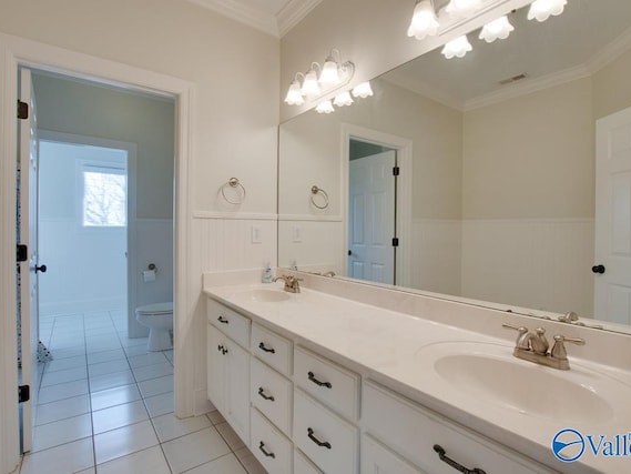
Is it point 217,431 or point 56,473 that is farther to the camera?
point 217,431

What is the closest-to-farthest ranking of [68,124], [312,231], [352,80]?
1. [352,80]
2. [312,231]
3. [68,124]

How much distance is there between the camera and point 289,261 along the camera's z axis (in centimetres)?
228

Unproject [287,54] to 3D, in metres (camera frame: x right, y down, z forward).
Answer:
(-0.19, -1.26, 2.25)

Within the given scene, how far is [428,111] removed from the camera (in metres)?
1.46

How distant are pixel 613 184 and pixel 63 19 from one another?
2424 millimetres

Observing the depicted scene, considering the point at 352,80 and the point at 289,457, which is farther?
the point at 352,80

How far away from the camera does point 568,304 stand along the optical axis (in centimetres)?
103

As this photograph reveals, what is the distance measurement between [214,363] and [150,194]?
7.48 feet

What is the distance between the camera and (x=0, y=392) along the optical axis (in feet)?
5.04

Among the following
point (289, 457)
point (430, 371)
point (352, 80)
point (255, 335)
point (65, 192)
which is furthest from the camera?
point (65, 192)

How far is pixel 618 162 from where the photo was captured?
0.94 meters

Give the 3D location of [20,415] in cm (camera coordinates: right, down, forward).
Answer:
(-147, 89, 165)

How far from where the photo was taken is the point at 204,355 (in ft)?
6.76

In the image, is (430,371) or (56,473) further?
(56,473)

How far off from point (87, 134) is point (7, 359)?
2311 mm

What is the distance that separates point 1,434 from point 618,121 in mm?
2729

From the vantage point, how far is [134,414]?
201 cm

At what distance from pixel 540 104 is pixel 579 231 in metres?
0.45

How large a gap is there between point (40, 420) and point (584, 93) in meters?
3.05

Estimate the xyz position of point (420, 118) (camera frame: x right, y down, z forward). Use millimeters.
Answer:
(494, -554, 1493)

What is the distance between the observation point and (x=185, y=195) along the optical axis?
1942mm

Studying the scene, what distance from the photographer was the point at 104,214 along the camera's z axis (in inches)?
179
